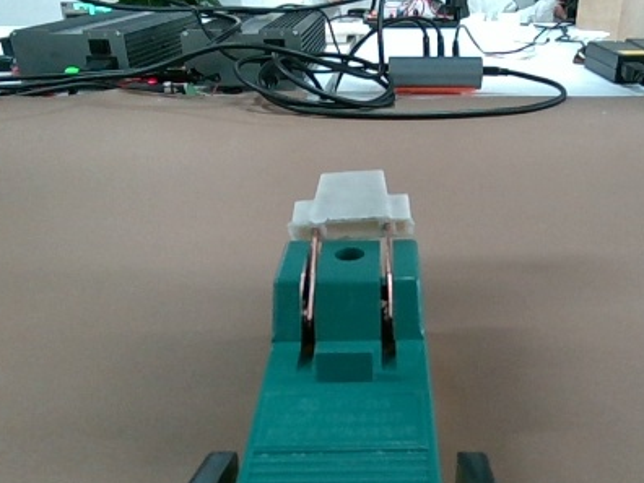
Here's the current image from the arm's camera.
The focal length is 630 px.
### Where along the depth axis is the point at <309, 330>, counting from the camera? Give it in centimeters. Leave out the unit.
17.6

### Compare the depth of the point at <244, 230> and the point at <535, 34>; which is closer to the camera?
point at <244, 230>

### Compare the depth of the point at <382, 73> and the point at <610, 156>; which is closer to the camera?
point at <610, 156>

